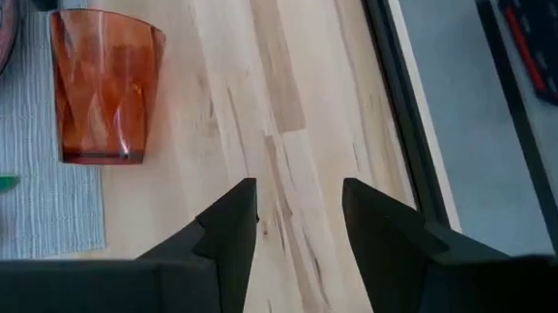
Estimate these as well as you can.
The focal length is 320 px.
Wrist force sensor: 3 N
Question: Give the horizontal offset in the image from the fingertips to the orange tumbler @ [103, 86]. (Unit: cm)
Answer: Left by 13.7cm.

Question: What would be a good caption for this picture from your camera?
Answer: A robot gripper above a wooden tabletop, near an orange tumbler.

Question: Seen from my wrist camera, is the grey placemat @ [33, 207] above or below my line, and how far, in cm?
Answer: Down by 9.9cm.

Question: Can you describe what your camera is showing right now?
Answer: My two black gripper fingers are over a light wooden surface, with a see-through orange tumbler lying on a grey ribbed mat to the left and a grey area beyond a dark edge to the right.

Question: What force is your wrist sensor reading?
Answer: It reads 3 N.

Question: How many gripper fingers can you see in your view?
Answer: I can see two gripper fingers.

